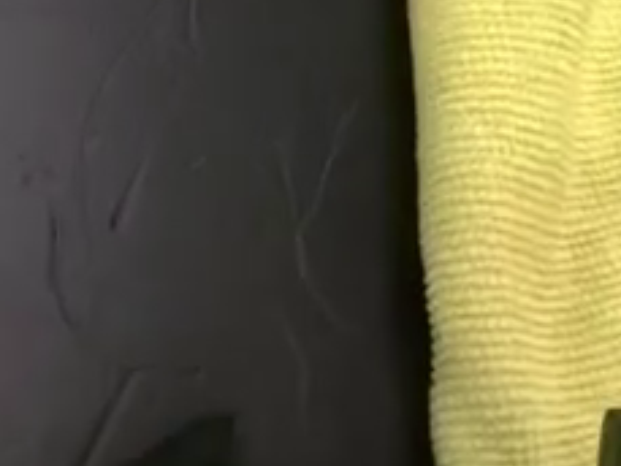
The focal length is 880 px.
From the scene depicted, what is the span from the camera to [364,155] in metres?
0.136

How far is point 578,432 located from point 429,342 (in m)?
0.024

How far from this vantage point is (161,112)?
5.19 inches

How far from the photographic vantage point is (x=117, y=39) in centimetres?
13.5

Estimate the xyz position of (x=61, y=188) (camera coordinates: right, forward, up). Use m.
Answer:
(-0.035, 0.125, 0.006)

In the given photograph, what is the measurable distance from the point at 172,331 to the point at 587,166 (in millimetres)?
67

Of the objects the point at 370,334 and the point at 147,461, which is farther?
the point at 370,334

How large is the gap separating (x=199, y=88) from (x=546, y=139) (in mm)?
52

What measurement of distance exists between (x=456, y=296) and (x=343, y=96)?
0.039 m

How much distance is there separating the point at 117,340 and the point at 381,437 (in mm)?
38

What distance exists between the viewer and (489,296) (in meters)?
0.120

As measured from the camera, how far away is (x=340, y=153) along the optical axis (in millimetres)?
135

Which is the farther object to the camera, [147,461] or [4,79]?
[4,79]

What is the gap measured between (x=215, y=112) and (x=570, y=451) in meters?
0.071

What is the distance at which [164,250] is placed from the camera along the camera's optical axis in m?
0.124

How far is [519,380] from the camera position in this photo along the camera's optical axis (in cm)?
11.7

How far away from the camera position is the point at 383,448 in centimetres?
12.0

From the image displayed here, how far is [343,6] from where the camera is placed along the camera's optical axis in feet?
0.475

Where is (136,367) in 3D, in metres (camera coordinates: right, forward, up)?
(-0.023, 0.117, -0.018)

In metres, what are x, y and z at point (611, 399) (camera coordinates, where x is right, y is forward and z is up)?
(0.043, 0.121, -0.024)
